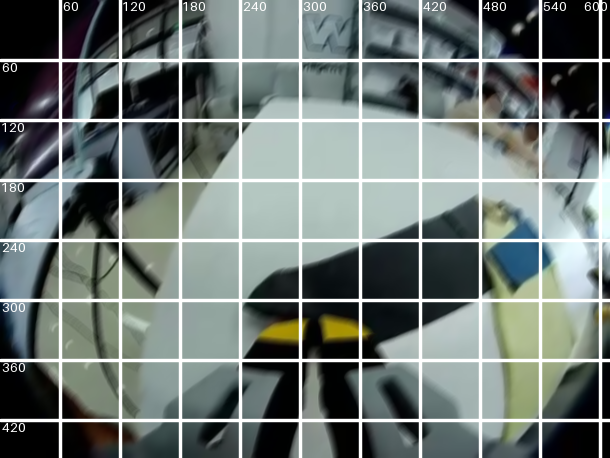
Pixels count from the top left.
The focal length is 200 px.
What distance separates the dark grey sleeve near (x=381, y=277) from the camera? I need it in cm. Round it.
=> About 20 cm.
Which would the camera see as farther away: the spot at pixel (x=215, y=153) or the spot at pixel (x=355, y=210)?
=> The spot at pixel (x=215, y=153).
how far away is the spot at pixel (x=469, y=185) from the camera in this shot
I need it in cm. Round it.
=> About 37 cm.
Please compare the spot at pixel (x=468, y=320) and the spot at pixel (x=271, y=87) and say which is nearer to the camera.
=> The spot at pixel (x=468, y=320).
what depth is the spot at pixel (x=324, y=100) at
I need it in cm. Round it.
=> About 213 cm.
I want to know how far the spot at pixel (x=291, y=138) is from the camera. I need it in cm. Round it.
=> About 44 cm.
